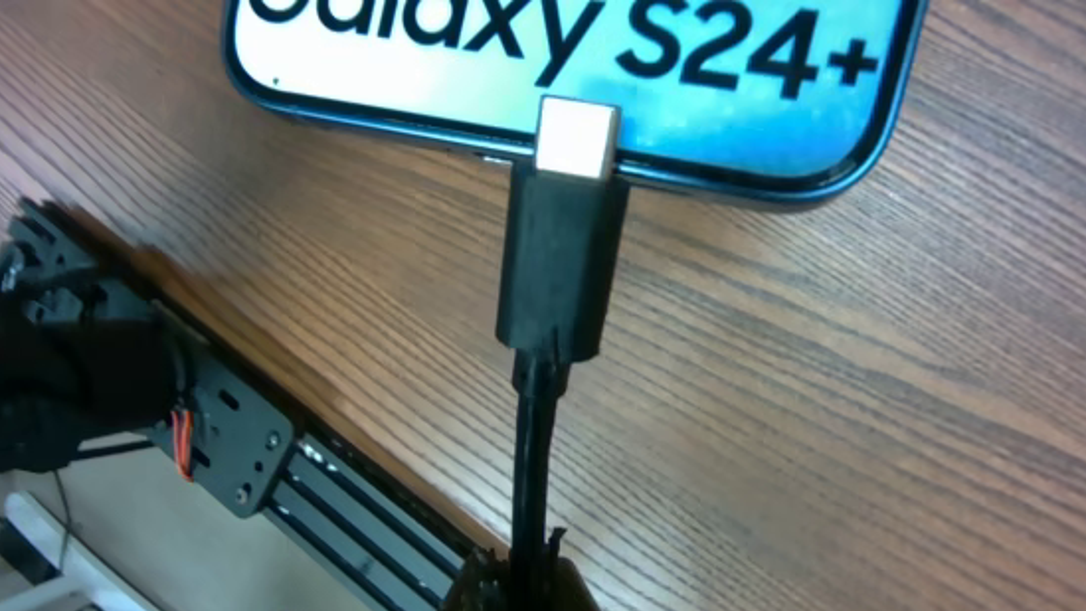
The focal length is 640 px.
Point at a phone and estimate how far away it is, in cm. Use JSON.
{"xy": [754, 86], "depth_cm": 6.2}
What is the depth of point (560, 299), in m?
0.08
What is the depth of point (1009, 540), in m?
0.27
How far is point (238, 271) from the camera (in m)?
0.38
